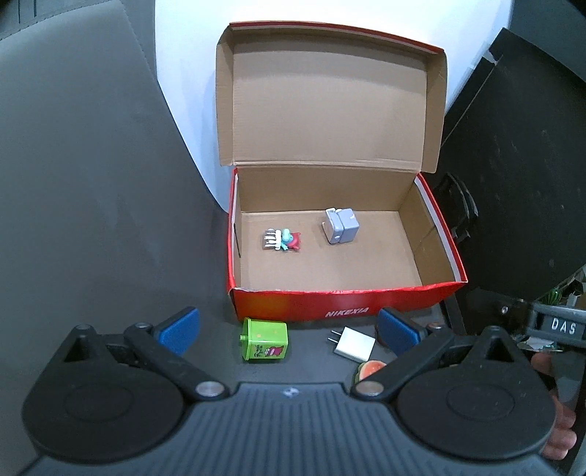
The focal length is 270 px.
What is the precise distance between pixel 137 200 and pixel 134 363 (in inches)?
6.91

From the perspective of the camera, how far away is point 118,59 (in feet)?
0.558

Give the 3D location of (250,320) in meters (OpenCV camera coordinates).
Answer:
(-0.052, 0.099, 0.340)

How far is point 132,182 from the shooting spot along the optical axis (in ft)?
0.677

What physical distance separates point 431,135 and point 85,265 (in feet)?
1.589

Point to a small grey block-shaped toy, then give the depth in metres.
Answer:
(338, 227), 0.435 metres

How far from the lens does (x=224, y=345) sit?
13.99 inches

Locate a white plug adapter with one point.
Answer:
(353,343)

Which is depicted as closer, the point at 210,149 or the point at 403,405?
the point at 403,405

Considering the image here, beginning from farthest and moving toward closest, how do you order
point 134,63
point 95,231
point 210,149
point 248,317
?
1. point 210,149
2. point 248,317
3. point 134,63
4. point 95,231

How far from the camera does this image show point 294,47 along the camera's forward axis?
0.317m

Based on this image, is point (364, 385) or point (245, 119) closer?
point (364, 385)

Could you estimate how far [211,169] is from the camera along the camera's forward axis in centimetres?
50.0

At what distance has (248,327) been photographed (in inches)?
12.90

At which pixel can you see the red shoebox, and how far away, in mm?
(341,304), 338 mm

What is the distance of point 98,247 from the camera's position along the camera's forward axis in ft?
0.506

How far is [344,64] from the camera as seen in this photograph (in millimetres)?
335

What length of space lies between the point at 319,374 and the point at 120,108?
15.52 inches

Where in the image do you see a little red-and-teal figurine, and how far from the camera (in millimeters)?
(283, 240), 440 millimeters

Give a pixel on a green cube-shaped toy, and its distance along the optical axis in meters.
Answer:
(266, 340), 0.320 meters

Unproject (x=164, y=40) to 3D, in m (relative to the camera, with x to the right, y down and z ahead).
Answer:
(-0.192, -0.308, 0.291)

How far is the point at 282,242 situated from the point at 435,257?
0.837 ft
